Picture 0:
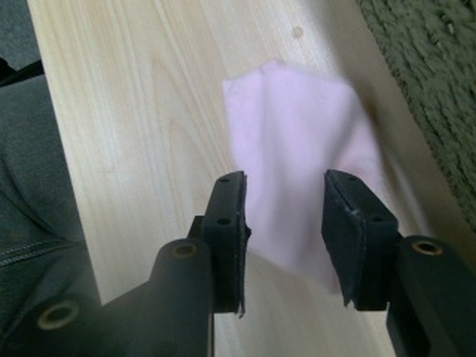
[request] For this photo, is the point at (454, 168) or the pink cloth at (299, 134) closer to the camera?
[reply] The point at (454, 168)
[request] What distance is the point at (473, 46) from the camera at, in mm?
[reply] 88 mm
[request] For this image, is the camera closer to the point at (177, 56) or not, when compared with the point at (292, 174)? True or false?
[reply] False
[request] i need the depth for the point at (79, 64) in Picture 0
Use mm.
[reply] 203 mm
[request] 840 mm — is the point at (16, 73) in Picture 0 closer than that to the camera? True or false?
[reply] True
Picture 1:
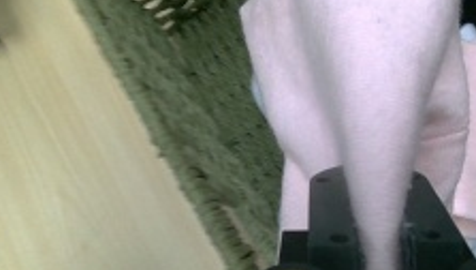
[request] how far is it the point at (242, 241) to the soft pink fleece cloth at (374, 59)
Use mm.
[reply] 95 mm
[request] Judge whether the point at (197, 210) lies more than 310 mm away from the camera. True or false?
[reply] False
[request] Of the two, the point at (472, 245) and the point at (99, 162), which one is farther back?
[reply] The point at (99, 162)
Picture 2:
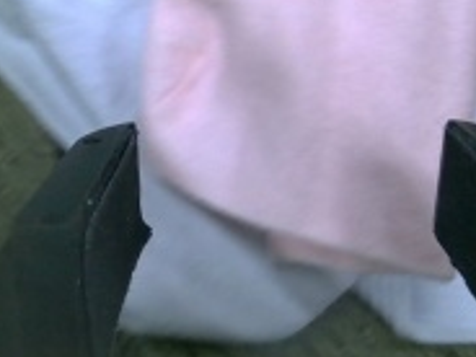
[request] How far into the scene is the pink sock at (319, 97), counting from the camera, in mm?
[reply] 137 mm
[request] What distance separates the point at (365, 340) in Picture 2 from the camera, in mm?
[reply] 182 mm
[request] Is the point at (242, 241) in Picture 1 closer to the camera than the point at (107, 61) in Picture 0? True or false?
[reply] True
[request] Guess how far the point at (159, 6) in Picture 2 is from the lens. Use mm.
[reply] 150 mm
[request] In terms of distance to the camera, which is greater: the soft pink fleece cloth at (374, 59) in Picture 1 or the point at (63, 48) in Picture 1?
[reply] The point at (63, 48) in Picture 1
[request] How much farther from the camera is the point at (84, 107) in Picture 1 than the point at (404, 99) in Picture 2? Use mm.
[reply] 205 mm
